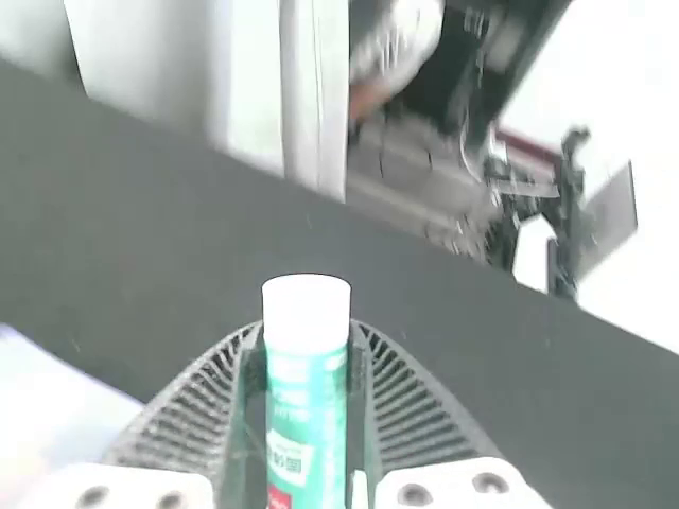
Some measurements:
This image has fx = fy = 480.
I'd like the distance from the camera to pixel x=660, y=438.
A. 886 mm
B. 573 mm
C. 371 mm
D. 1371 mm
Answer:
C.
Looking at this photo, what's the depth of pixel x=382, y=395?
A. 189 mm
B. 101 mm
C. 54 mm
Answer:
B.
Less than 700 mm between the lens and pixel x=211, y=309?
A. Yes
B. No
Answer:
A.
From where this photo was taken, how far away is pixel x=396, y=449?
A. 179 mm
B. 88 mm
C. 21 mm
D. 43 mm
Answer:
B.
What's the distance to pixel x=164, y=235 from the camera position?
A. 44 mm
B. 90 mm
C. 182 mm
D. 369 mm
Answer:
D.
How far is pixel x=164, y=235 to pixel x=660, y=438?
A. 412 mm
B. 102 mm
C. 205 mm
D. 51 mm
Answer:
A.
